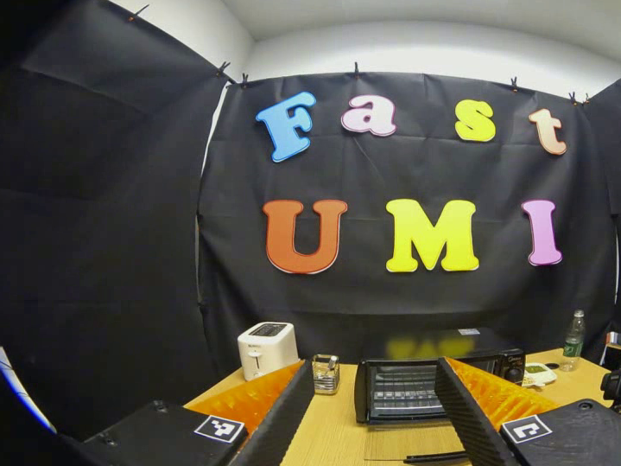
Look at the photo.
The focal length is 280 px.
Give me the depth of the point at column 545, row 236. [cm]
73.5 centimeters, roughly.
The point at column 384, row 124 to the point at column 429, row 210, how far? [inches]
16.3 inches or so.
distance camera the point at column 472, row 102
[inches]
Close to 35.8 inches.
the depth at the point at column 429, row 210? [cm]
Close to 87.5 centimeters.
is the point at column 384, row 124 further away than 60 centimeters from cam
Yes
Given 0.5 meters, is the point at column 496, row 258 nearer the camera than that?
No
